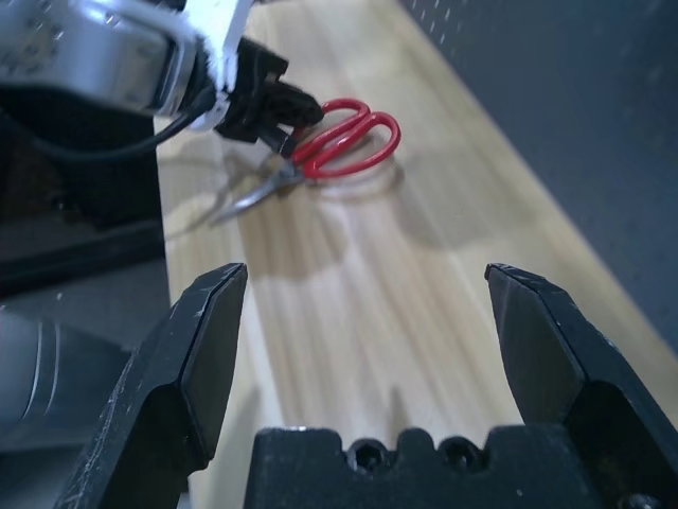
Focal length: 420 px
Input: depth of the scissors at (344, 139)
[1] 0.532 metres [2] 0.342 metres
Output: 2
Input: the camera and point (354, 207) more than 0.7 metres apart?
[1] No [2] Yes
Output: 1
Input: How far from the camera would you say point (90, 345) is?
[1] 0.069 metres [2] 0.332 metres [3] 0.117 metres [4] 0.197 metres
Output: 2
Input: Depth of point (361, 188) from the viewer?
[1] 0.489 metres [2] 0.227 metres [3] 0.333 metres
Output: 3
